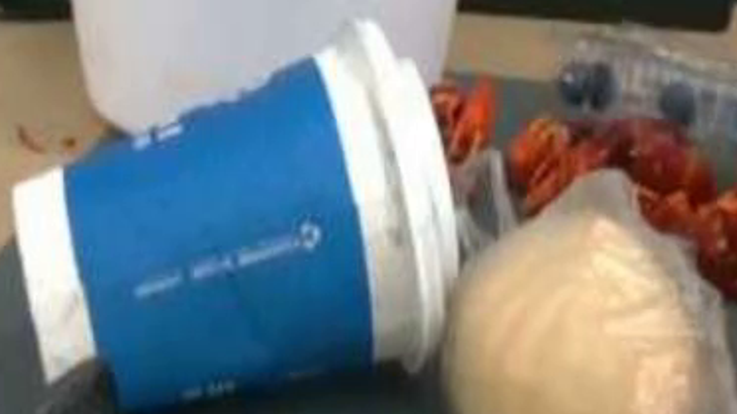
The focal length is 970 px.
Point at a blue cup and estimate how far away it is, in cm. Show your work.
Location: (236, 220)
Endpoints: (24, 283), (449, 181)
Span in pixels = √((449 − 24)² + (283 − 181)²) = 437 px
Actual span ≈ 12.5 cm
Distance from the camera = focal length × actual span / span in pixels = 970 × 12.5 / 437 = 27.7 cm
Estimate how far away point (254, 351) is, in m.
0.29
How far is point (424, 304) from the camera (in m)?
0.29
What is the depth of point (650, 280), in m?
0.28
